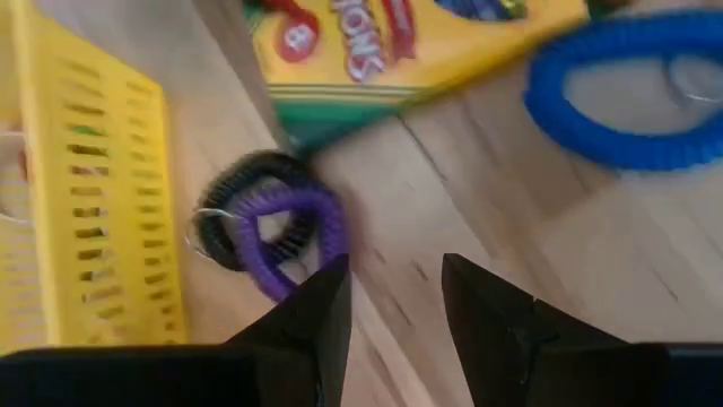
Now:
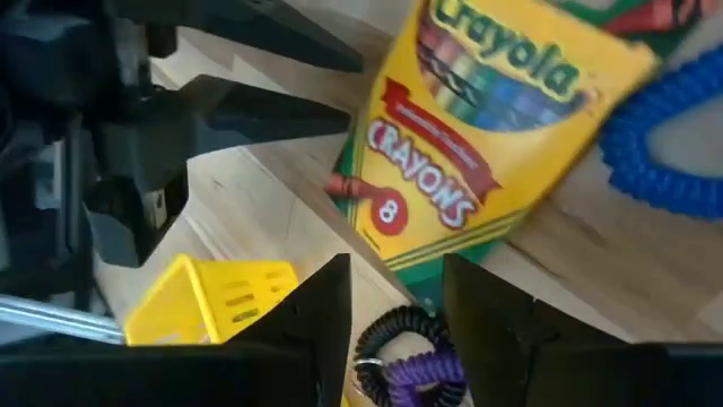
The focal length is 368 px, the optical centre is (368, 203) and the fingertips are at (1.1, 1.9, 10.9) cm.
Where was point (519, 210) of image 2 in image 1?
[420, 88]
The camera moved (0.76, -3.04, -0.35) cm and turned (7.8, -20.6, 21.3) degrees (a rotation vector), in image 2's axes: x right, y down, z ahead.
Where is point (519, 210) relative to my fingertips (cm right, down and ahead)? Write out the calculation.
Same point in image 1: (420, 88)
Lens distortion: small
Corrected for the turn = (420, 88) rotated by (-7.8, 20.6, -21.3) degrees = (519, 95)
Disparity in y = 95 - 210 = -115 px
Pixels from centre = 95 - 203 = -108 px
Depth = (focal length * move down - pixels from centre * move ahead) / disparity = (368 * (-3.04) - (-108) * (-0.35)) / (-115) = (-1118.72 - 37.8) / (-115) = -1156.52 / (-115) = 10.1 cm
Right of the camera = (x - centre x) * depth / focal length = (519 - 368) * 10.1 / 368 = 4.1 cm
Down from the camera = (y - centre y) * depth / focal length = (210 - 203) * 10.1 / 368 = 0.2 cm
From the fingertips = (right, down, depth) - fingertips = (4.1, 0.2, 10.1) - (1.1, 1.9, 10.9) = (3.0, -1.7, -0.8) cm
Would closing now pinch that exact spot? no
